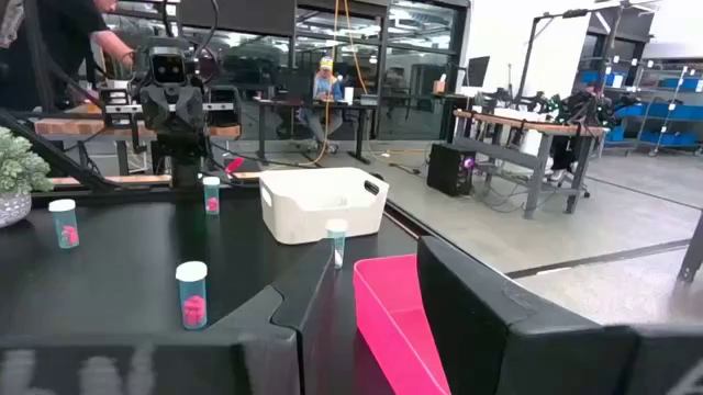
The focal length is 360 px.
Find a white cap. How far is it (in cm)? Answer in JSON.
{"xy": [191, 270], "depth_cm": 34.0}
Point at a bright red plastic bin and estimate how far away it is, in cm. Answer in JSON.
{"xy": [391, 318], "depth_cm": 28.7}
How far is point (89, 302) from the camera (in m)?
0.378
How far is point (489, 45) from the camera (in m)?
4.743
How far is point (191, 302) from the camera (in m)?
0.341
